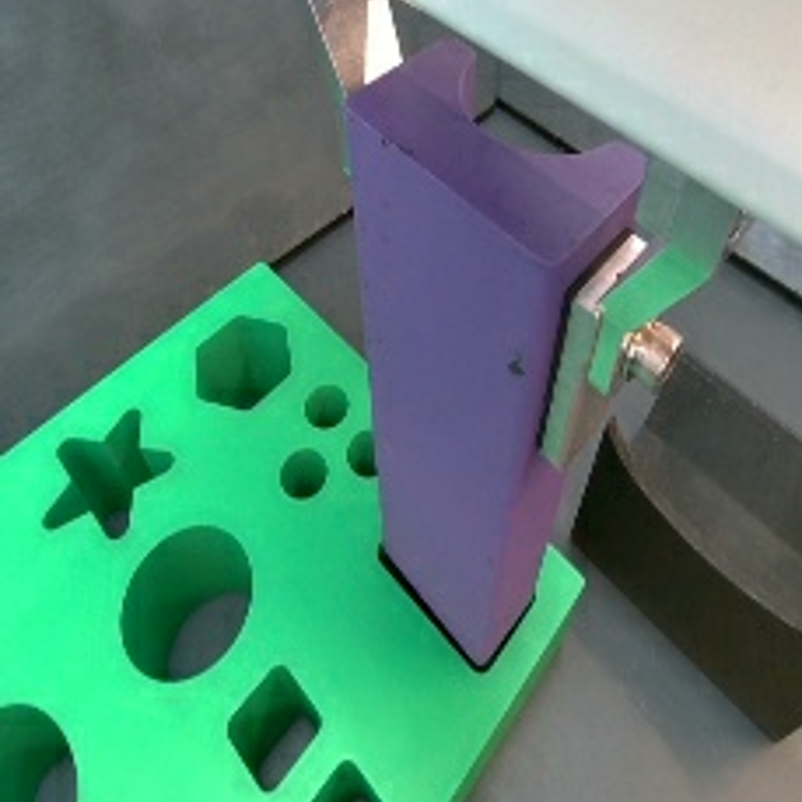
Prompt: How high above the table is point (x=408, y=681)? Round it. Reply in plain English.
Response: Measured up from the table, point (x=408, y=681) is at 2 inches.

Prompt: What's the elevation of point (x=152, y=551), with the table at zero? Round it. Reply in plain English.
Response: Measured up from the table, point (x=152, y=551) is at 2 inches.

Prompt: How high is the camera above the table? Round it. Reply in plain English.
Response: The camera is 10 inches above the table.

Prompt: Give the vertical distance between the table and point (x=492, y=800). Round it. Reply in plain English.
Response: Measured up from the table, point (x=492, y=800) is at 0 inches.

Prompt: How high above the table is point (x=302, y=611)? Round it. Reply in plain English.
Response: Measured up from the table, point (x=302, y=611) is at 2 inches.

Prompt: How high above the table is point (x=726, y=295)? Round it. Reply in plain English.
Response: Point (x=726, y=295) is 0 inches above the table.

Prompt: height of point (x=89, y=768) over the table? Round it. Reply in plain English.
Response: Measured up from the table, point (x=89, y=768) is at 2 inches.

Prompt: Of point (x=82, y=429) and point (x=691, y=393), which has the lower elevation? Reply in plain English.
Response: Of point (x=82, y=429) and point (x=691, y=393), point (x=691, y=393) is lower.

